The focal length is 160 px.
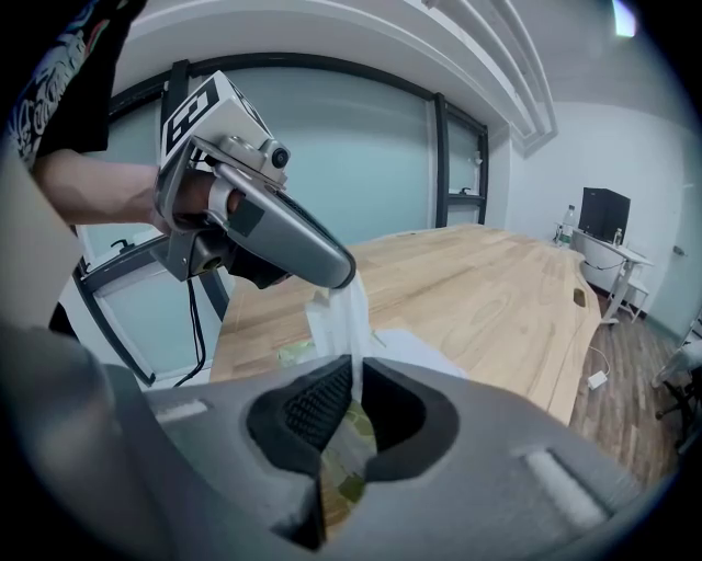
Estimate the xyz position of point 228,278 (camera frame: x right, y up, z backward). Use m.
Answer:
(-0.711, -0.020, -0.813)

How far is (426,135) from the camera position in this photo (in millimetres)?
1030

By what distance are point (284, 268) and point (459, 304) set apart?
296 millimetres

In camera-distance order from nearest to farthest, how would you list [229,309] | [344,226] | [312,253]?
[312,253]
[229,309]
[344,226]

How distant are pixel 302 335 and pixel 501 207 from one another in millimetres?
2302

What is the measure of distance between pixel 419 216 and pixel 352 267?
1404 millimetres

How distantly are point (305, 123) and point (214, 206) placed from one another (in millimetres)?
997

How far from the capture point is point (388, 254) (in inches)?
20.89

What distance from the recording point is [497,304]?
0.252m

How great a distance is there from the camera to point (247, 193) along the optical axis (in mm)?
76

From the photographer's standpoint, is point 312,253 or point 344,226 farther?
point 344,226

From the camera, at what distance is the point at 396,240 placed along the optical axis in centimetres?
68.5

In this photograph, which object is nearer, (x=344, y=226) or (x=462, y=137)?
(x=344, y=226)

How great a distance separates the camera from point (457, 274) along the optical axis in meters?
0.370

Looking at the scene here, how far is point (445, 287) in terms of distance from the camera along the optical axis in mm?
324

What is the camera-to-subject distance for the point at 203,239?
0.101 meters

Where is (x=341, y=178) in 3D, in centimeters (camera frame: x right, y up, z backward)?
(-7.3, 57.9, -90.4)
